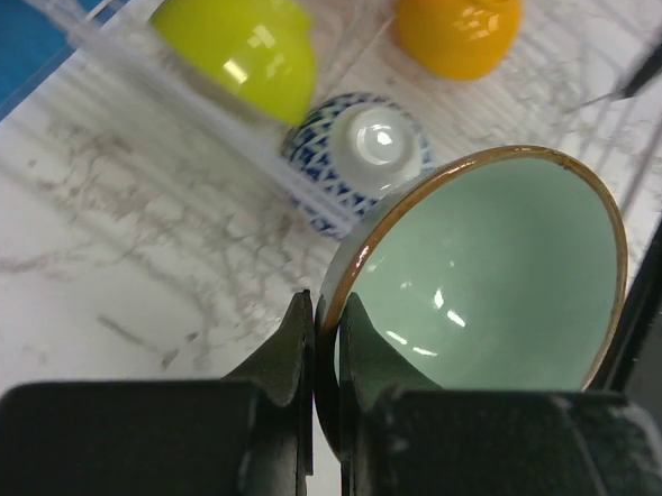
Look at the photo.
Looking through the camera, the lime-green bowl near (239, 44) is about 0.24 m away.
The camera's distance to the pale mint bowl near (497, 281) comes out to 0.17 m.
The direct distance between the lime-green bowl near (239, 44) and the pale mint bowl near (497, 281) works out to 0.19 m.
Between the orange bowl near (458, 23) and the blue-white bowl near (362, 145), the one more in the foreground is the blue-white bowl.
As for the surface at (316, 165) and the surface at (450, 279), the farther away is the surface at (316, 165).
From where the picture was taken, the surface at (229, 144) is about 0.35 m away.
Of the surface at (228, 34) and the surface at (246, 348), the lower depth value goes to the surface at (228, 34).
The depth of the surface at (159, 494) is 0.03 m.
